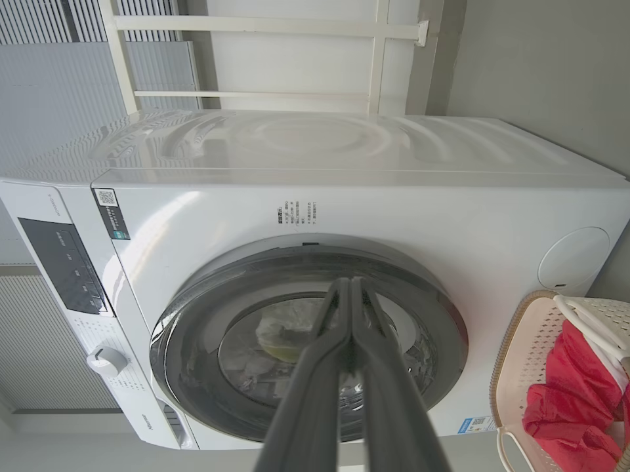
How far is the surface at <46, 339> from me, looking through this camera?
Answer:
Looks like 60.2 inches.
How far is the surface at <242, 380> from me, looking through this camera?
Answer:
Looks like 21.4 inches.
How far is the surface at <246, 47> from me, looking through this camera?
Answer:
Looks like 36.7 inches.
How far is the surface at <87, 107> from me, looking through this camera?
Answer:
Looks like 38.2 inches.
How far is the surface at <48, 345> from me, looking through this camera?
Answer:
Looks like 60.9 inches.
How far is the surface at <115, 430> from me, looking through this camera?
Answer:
Looks like 68.0 inches.
